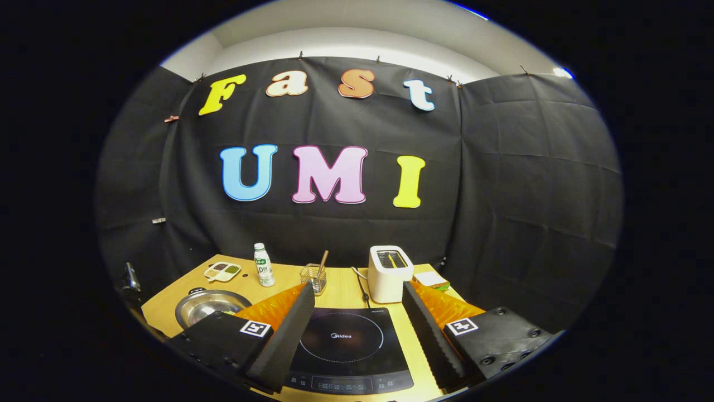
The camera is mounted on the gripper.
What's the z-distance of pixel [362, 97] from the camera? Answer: ~82.5 centimetres
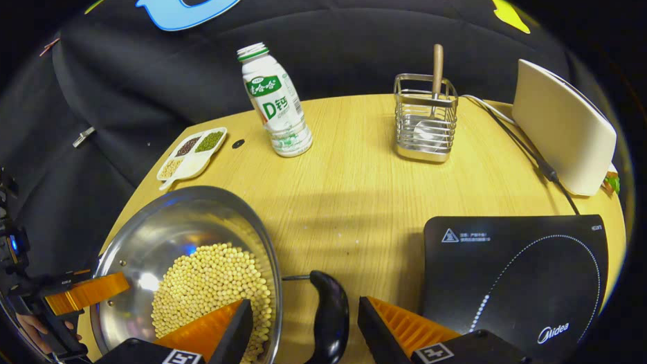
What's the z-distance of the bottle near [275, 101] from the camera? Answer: ~27.3 centimetres
